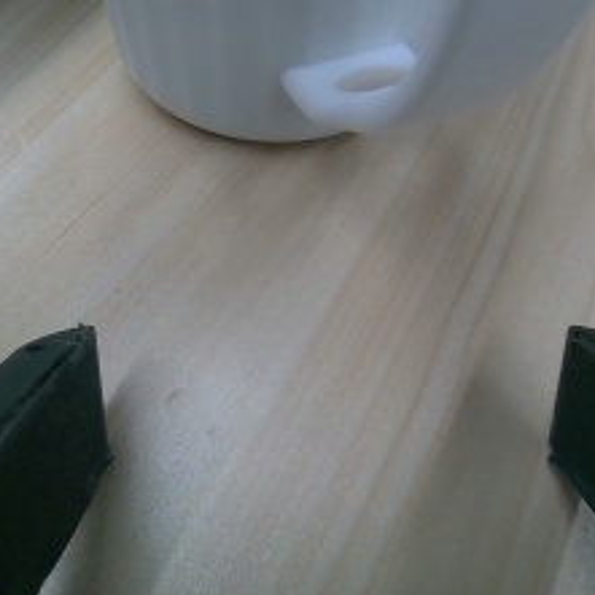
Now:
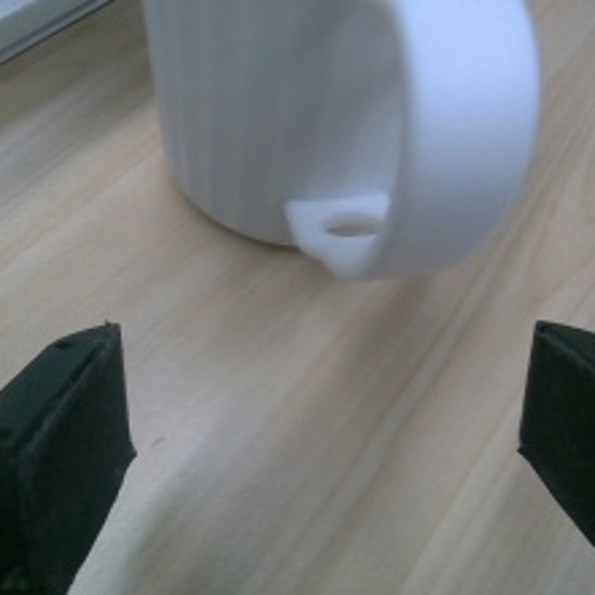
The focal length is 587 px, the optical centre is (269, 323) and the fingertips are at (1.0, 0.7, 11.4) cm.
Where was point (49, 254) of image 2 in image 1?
[2, 198]
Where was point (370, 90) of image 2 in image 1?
out of view
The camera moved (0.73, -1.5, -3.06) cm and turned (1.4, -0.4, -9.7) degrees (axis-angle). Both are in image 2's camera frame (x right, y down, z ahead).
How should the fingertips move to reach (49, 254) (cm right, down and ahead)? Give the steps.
In image 1: (2, 198)
Lens distortion: small
Corrected for the turn = (2, 198) rotated by (-1.4, 0.4, 9.7) degrees = (32, 171)
Parallax in y = 171 − 254 = -83 px
Pixels from centre = 171 − 323 = -152 px
Depth = (focal length × move down − pixels from centre × move ahead) ÷ parallax = (587 × (-1.5) − (-152) × (-3.06)) ÷ (-83) = (-880.5 − 465.12) ÷ (-83) = -1345.62 ÷ (-83) = 16.2 cm
Right of the camera = (x − centre x) × depth ÷ focal length = (49 − 269) × 16.2 ÷ 587 = -6.1 cm
Down from the camera = (y − centre y) × depth ÷ focal length = (254 − 323) × 16.2 ÷ 587 = -1.9 cm
Offset = (right, down, depth) − fingertips = (-6.1, -1.9, 16.2) − (1.0, 0.7, 11.4) = (-7.1, -2.6, 4.8) cm
Would the fingertips close on that exact spot? no
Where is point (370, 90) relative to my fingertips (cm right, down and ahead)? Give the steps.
In image 1: out of view, so can't triangulate
Estimated depth ≈ 11.9 cm
Right of the camera = (x − centre x) × depth ÷ focal length = (370 − 269) × 11.9 ÷ 587 = 2.0 cm
Down from the camera = (y − centre y) × depth ÷ focal length = (90 − 323) × 11.9 ÷ 587 = -4.7 cm
Offset = (right, down, depth) − fingertips = (2.0, -4.7, 11.9) − (1.0, 0.7, 11.4) = (1.0, -5.4, 0.5) cm
Would the fingertips close on that exact spot? no
